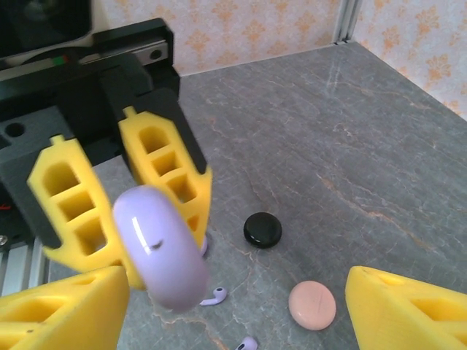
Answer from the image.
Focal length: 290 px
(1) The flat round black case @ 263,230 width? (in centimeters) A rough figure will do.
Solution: Approx. 5 cm.
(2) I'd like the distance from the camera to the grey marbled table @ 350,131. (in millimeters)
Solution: Approx. 502 mm.
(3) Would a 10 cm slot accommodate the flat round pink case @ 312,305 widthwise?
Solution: Yes.
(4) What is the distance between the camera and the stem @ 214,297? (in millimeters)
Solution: Approx. 325 mm.
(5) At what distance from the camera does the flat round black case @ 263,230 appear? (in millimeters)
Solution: Approx. 357 mm.
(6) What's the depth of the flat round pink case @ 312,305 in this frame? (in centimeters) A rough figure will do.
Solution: Approx. 30 cm.
